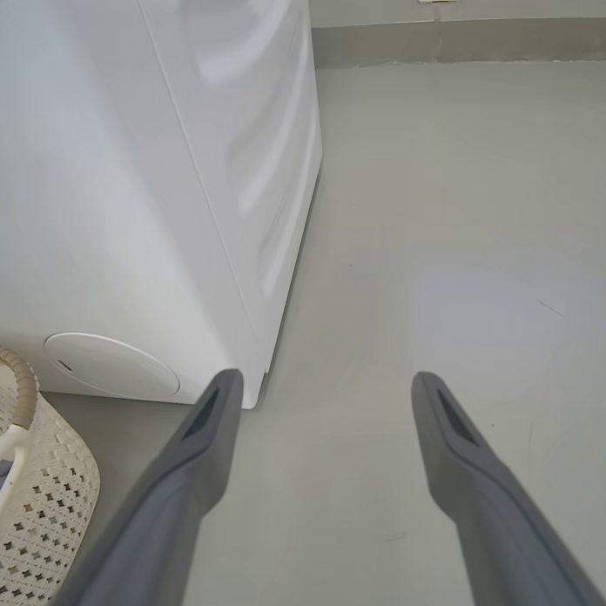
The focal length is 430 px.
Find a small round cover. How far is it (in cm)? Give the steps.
Position in the image: (111, 366)
Edges: (44, 345), (178, 390)
Span in pixels = √((178 - 44)² + (390 - 345)²) = 141 px
Actual span ≈ 10.4 cm
Distance = focal length × actual span / span in pixels = 430 × 10.4 / 141 = 31.7 cm
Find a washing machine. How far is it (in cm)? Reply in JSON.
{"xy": [17, 173], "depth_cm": 19.5}
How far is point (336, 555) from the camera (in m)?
0.301
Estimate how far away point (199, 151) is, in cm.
23.9
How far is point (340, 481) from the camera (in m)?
0.335
